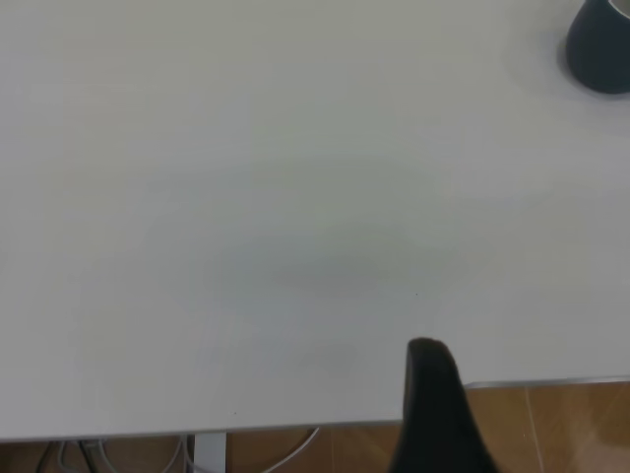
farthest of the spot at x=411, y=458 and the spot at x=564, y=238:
the spot at x=564, y=238
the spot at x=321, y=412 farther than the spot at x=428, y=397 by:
326 millimeters
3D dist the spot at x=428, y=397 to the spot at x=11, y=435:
403 millimeters
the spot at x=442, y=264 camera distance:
476 millimeters
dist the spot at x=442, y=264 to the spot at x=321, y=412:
149 millimeters
